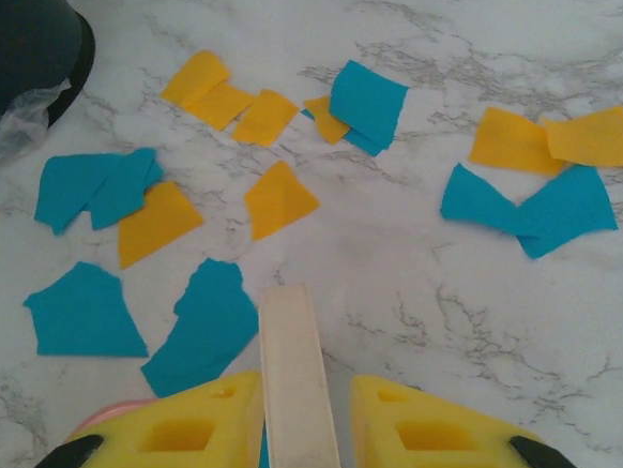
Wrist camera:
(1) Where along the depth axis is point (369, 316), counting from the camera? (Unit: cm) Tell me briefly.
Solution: Seen from the camera, point (369, 316) lies at a depth of 25.5 cm.
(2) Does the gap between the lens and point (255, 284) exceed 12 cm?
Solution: Yep.
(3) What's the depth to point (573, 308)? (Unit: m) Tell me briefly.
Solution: Point (573, 308) appears at a camera distance of 0.240 m.
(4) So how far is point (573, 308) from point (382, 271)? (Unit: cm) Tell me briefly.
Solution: In the real scene, point (573, 308) and point (382, 271) are separated by 10.9 cm, point to point.
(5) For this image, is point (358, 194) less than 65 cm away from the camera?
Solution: Yep.
